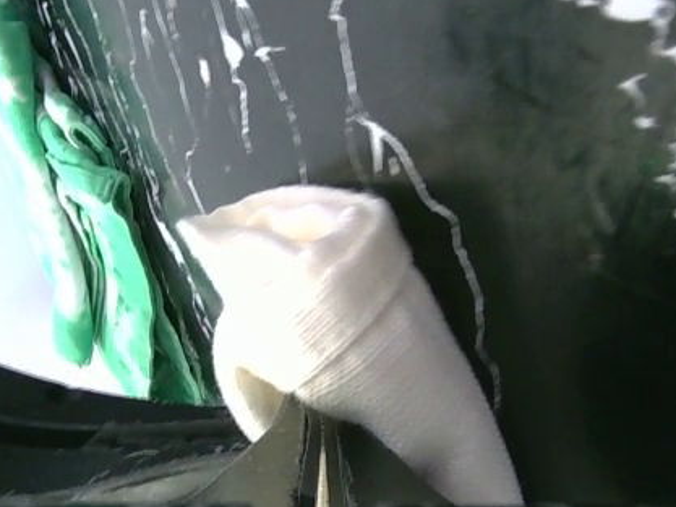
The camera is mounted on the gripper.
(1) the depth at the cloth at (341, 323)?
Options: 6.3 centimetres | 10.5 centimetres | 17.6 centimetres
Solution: 10.5 centimetres
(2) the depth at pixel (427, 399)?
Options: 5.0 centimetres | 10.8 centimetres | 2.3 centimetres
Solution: 10.8 centimetres
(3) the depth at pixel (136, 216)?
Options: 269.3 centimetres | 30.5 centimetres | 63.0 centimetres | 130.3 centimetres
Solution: 30.5 centimetres
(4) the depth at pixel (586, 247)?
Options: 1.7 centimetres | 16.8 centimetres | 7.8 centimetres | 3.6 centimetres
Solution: 7.8 centimetres
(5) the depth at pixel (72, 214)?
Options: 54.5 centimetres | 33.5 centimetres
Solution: 33.5 centimetres
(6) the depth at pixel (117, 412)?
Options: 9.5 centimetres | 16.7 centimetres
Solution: 16.7 centimetres
